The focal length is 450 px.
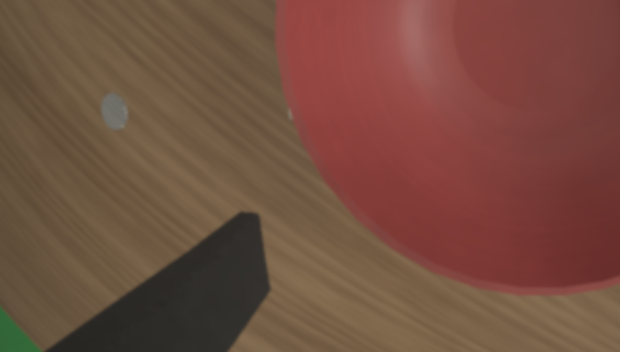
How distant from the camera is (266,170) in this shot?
20.0 centimetres

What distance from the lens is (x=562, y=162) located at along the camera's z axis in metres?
0.146

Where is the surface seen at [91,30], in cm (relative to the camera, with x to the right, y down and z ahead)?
(-11.7, -6.8, 21.0)

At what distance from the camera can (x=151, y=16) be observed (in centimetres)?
19.5

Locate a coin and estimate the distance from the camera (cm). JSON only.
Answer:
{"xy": [115, 110], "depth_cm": 21.6}

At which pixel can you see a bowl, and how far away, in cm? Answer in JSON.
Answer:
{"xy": [537, 24], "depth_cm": 14.0}

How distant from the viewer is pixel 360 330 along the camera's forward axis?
0.706ft

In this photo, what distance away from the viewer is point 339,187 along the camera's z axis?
5.06 inches

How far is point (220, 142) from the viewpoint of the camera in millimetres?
203

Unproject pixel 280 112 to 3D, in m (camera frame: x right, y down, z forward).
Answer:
(-0.013, -0.026, 0.188)

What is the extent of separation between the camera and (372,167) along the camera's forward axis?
14.0 centimetres

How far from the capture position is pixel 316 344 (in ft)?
0.746
